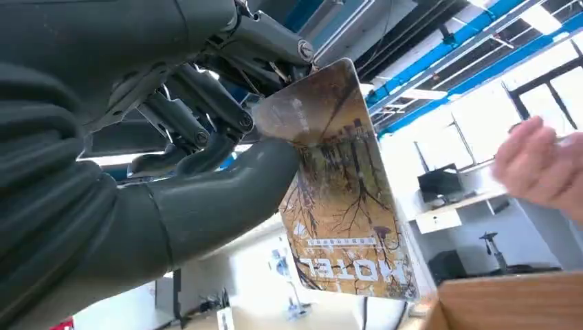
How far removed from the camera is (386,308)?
479 millimetres

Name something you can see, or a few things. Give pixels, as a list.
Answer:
- brown hotel key card (336, 199)

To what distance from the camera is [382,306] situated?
0.480m
